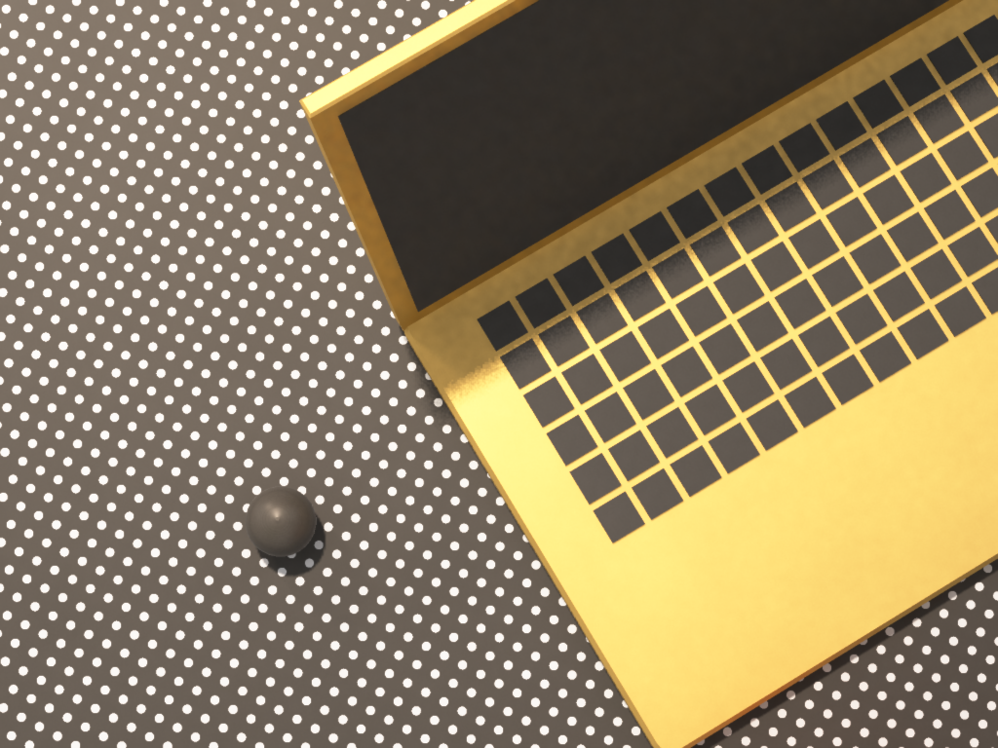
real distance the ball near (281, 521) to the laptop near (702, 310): 199 millimeters.
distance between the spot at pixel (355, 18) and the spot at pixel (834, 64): 210 millimeters.
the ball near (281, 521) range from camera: 828 millimeters.
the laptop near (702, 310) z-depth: 859 millimeters.
